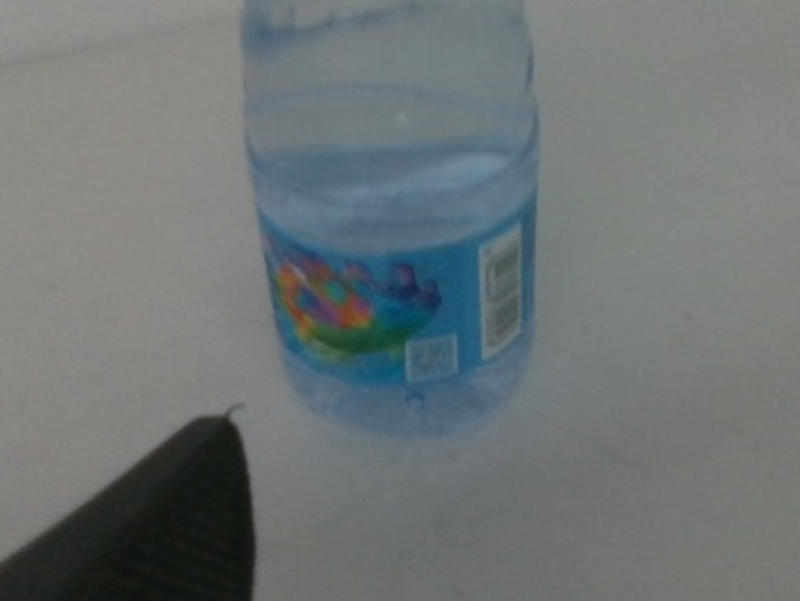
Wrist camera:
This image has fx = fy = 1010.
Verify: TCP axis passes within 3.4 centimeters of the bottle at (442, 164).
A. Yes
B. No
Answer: A
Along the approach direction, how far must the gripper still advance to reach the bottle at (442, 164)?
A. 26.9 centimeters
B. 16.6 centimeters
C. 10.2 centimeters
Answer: C
